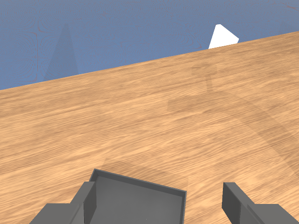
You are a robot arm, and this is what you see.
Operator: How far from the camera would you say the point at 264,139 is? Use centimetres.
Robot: around 47.7 centimetres
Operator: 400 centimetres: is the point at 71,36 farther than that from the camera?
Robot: no
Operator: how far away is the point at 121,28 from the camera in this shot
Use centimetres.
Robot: around 247.3 centimetres
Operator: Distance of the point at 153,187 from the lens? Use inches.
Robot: around 14.7 inches
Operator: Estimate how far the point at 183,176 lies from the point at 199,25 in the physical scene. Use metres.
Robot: around 2.676 metres
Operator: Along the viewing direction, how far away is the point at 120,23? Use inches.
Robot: around 101.3 inches
